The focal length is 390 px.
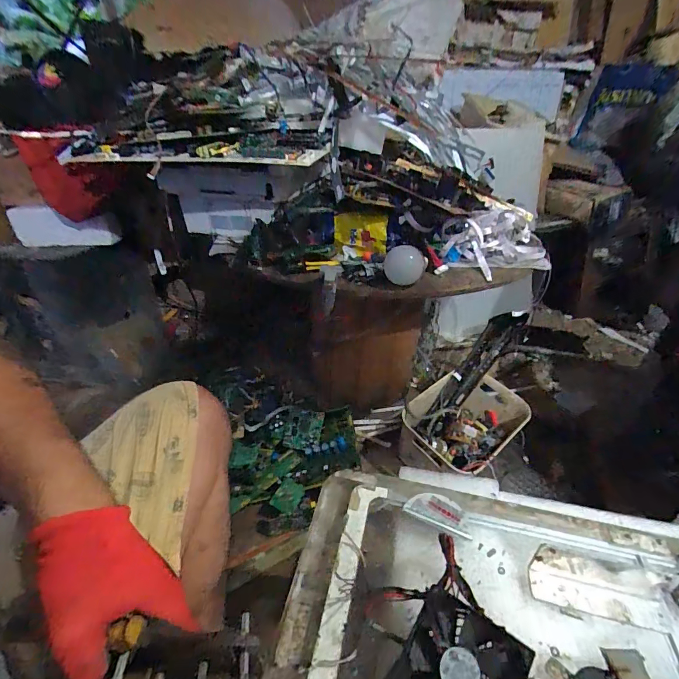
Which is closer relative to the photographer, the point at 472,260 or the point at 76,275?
the point at 472,260

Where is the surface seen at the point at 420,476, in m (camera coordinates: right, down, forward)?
(0.117, 0.198, 0.560)

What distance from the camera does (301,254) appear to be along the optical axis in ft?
2.340

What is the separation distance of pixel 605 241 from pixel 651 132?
77.7cm

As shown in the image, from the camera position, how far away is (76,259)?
40.59 inches

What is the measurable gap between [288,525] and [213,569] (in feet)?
1.186

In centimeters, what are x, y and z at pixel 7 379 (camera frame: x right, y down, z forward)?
(-26.1, 3.1, 30.4)

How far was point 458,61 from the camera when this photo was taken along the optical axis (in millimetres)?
1599

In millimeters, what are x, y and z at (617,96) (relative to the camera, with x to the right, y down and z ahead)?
(1303, -1139, 1812)

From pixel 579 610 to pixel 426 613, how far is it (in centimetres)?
18.1

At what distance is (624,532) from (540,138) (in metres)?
1.323

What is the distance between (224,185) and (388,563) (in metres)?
0.699

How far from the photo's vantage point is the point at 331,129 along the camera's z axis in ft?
2.592

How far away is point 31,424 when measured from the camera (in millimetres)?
289

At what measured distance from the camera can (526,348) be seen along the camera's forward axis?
4.387 ft

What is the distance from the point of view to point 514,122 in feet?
4.849

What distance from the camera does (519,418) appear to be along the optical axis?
93.2 cm

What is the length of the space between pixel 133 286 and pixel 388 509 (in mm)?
1302

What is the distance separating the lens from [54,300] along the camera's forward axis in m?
1.039

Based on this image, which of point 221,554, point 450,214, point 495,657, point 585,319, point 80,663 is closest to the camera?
point 80,663

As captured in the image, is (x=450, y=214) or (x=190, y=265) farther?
(x=190, y=265)

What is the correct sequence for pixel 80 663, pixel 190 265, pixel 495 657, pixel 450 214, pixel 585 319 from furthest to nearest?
pixel 585 319
pixel 190 265
pixel 450 214
pixel 495 657
pixel 80 663

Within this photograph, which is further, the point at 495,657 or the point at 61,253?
the point at 61,253
